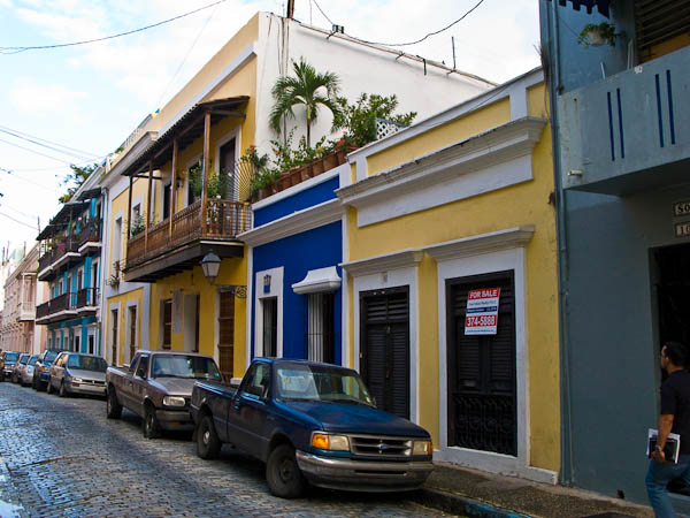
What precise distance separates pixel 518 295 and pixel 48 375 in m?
19.0

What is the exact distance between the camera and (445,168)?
33.3ft

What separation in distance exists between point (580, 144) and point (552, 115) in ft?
5.28

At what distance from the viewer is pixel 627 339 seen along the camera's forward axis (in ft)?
24.7

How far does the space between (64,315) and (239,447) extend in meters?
29.7

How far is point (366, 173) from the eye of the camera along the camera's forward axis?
1225 cm

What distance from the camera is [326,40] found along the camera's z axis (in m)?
18.5

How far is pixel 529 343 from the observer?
8.74m

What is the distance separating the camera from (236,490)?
26.2ft

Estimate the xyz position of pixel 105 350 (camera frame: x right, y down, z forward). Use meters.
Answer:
(-10.00, 3.81, 29.25)

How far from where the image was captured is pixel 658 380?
7.23 m

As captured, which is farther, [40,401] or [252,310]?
[40,401]

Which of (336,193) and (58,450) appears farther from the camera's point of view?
(336,193)

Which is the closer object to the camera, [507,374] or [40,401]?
[507,374]

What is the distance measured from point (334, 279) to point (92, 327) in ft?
75.3

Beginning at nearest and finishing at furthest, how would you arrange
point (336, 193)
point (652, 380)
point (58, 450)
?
1. point (652, 380)
2. point (58, 450)
3. point (336, 193)

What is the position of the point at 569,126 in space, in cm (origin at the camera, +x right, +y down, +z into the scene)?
(236, -139, 736)

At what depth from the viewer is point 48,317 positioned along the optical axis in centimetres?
3884

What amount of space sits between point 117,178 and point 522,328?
77.4 ft

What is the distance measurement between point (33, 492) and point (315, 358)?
6421 millimetres

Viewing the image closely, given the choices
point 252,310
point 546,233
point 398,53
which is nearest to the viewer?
point 546,233

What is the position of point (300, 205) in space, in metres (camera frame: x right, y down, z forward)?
(-0.90, -1.09, 14.24)

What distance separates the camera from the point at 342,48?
18.7 metres
